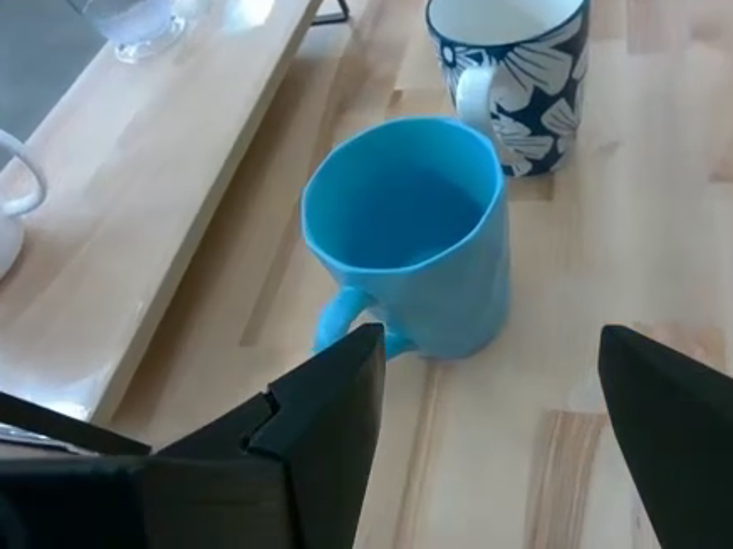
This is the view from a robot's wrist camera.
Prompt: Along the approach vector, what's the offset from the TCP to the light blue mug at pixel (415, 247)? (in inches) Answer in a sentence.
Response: Along the gripper's pointing direction, the light blue mug at pixel (415, 247) lies ahead of the fingertips by 7.6 in.

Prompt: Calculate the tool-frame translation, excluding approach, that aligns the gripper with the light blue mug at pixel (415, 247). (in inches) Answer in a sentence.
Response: In gripper coordinates, pointing the fingers straight at the light blue mug at pixel (415, 247) calls for a shift of 1.1 in left and 1.9 in down.

